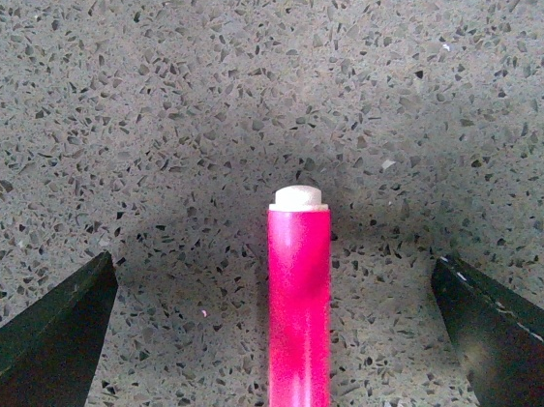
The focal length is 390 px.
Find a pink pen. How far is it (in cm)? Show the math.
Position in the image: (299, 218)
Endpoints: (269, 296), (329, 296)
Size in pixels = 329 - 269 = 60 px
Actual size ≈ 1.4 cm
Distance = focal length · actual size / size in pixels = 390 · 1.4 / 60 = 9.1 cm
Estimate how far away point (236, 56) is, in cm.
10.4
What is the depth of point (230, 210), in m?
0.102
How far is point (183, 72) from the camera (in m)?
0.104
